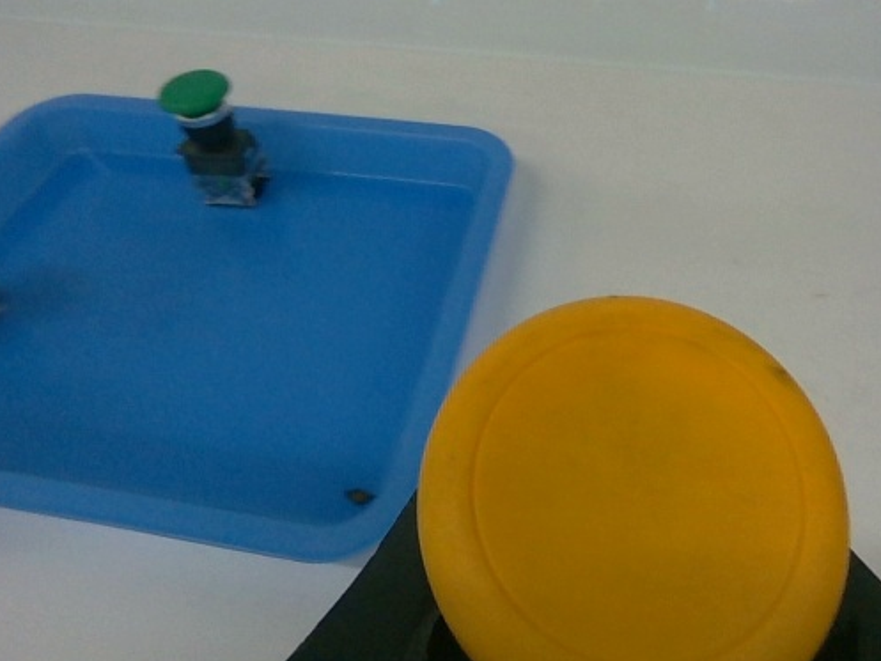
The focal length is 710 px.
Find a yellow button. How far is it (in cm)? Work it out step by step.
Position in the image: (633, 482)
Endpoints: (419, 487), (844, 487)
Apparent size = 844 − 419 = 425 px
Physical size ≈ 3.9 cm
Distance from the camera = focal length × physical size ÷ apparent size = 710 × 3.9 ÷ 425 = 6.5 cm
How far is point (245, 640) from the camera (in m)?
0.272
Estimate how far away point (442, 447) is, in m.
0.066
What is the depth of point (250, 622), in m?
0.275
